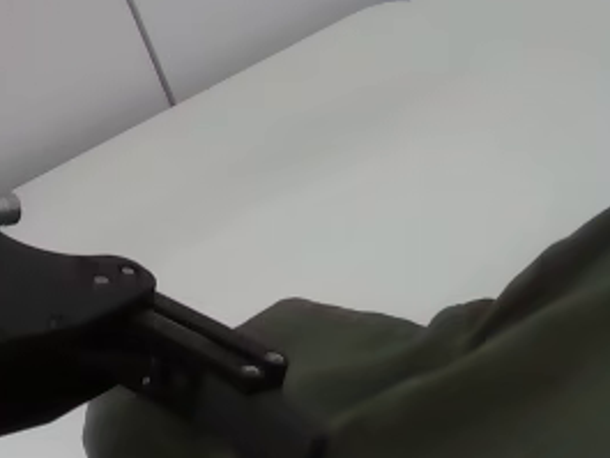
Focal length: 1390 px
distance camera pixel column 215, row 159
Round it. 76cm, roughly.
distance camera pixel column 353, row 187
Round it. 67cm, roughly.
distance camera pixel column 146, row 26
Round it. 84cm, roughly.
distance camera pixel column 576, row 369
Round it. 48cm, roughly.
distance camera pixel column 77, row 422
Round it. 57cm, roughly.
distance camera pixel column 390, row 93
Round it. 75cm, roughly.
